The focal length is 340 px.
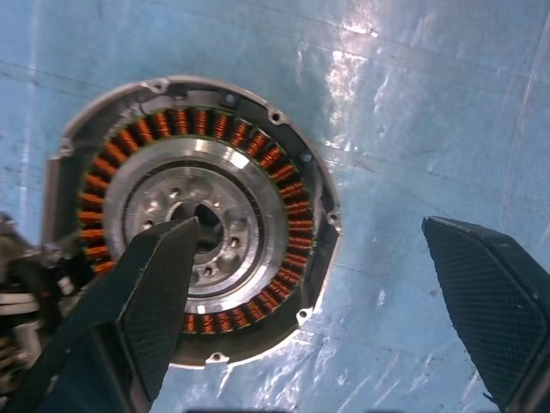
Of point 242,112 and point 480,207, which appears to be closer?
point 242,112

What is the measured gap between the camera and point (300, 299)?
0.115m

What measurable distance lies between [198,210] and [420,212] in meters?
0.085

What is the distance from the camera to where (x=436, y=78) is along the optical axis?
11.9cm

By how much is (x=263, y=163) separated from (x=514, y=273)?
69 mm

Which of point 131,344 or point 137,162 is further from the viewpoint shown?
point 137,162

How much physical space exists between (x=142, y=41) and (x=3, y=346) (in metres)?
0.105

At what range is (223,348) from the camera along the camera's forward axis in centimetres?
11.5

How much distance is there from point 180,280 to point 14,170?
0.103 m

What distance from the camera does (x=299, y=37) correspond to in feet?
0.387

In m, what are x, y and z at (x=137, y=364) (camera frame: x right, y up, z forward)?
(-0.026, -0.030, 0.064)

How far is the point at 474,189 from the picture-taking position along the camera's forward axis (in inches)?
5.07

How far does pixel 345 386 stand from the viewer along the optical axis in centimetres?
15.7

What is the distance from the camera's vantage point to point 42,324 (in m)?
0.092

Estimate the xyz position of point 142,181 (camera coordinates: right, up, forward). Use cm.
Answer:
(-4.1, 0.8, 10.6)

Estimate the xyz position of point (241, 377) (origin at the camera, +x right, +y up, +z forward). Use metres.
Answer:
(-0.015, -0.080, 0.159)

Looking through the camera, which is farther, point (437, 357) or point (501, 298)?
point (437, 357)

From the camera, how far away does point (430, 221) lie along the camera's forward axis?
0.326ft

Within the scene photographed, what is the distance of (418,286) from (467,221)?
33 mm

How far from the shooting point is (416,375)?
0.502ft

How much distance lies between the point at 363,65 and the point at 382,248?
0.231 ft

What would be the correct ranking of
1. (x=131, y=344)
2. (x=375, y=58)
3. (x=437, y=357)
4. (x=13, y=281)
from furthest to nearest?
(x=437, y=357) → (x=375, y=58) → (x=13, y=281) → (x=131, y=344)

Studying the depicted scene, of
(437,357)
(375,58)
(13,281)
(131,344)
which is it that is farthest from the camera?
(437,357)
